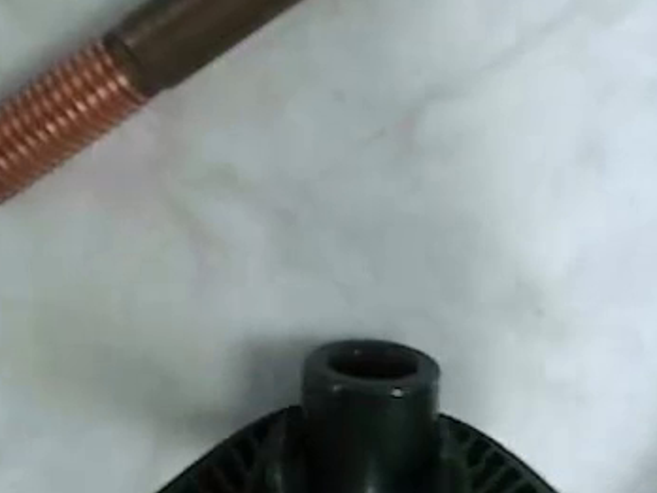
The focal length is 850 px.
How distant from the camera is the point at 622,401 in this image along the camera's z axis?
0.117 meters

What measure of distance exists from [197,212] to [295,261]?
0.56 inches

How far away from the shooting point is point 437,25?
10.7 centimetres

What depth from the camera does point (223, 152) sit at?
0.363ft

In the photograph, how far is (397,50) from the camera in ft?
0.354

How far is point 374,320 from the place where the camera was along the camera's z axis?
116 millimetres

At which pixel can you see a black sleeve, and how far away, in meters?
(369, 480), 0.110 meters

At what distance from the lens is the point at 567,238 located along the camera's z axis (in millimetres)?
113

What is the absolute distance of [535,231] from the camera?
4.44 inches

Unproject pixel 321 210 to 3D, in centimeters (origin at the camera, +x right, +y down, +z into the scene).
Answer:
(-0.1, -0.5, 11.3)

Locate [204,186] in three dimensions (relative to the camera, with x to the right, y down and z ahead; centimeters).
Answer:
(-1.6, -0.8, 11.2)

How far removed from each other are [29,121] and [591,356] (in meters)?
0.078

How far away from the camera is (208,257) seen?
0.373 feet

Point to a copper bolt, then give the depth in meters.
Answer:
[214,27], 0.101 meters

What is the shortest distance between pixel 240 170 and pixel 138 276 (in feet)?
0.064
